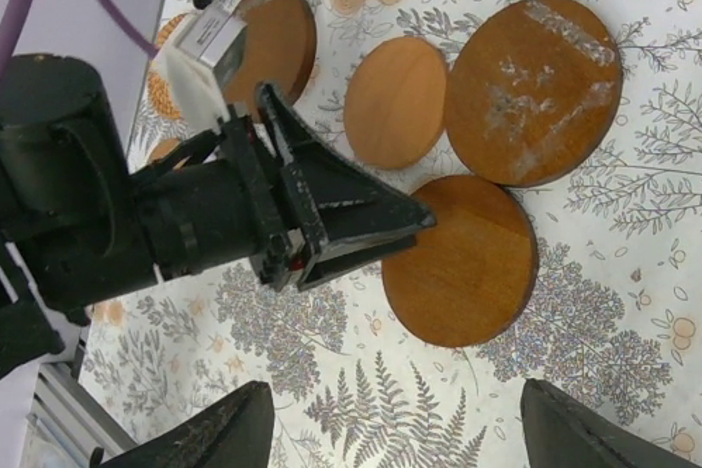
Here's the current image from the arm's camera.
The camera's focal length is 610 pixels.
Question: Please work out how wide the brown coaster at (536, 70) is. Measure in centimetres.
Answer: About 10.7 centimeters.

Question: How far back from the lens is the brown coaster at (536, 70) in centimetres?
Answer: About 35.1 centimeters.

